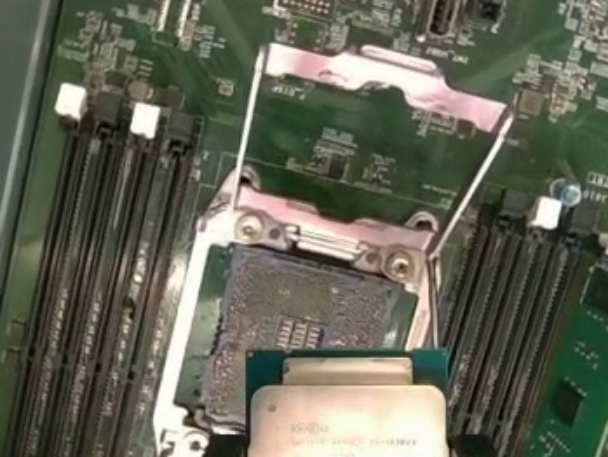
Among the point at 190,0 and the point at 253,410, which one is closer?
the point at 253,410

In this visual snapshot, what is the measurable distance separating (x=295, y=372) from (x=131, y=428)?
8.8 cm

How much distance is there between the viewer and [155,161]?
203 mm

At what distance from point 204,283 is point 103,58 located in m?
0.073

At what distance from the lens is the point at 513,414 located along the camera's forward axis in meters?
0.219

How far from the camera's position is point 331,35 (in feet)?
0.654

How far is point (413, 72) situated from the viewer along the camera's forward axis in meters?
0.154

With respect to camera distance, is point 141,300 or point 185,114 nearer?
point 185,114

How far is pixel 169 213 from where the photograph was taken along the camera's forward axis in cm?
20.6

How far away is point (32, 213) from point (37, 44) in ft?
0.163

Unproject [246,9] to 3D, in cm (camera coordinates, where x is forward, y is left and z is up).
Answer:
(19.7, 1.7, 6.3)

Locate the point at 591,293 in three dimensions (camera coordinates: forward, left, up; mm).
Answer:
(202, -84, -19)

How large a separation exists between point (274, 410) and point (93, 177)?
0.093 m

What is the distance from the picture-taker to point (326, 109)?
203mm

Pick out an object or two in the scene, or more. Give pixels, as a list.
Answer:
- cpu cover (378, 82)

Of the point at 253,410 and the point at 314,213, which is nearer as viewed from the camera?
the point at 253,410

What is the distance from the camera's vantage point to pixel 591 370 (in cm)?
19.6

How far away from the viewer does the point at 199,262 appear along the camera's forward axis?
0.687 ft
